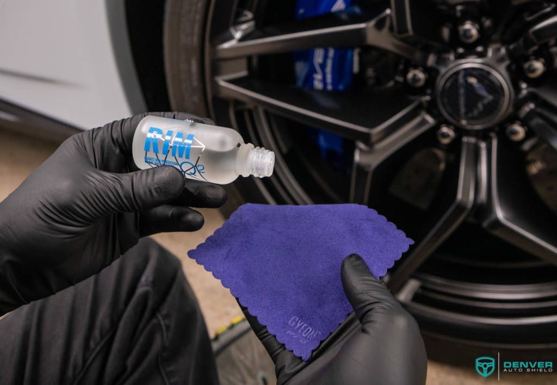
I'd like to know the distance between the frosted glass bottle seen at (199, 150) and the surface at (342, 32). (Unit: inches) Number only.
5
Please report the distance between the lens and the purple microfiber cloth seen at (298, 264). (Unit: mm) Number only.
410
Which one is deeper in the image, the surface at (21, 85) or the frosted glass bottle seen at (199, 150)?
surface at (21, 85)
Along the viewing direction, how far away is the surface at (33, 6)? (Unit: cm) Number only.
47
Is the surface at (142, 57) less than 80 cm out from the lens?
yes
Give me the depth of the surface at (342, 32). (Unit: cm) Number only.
44
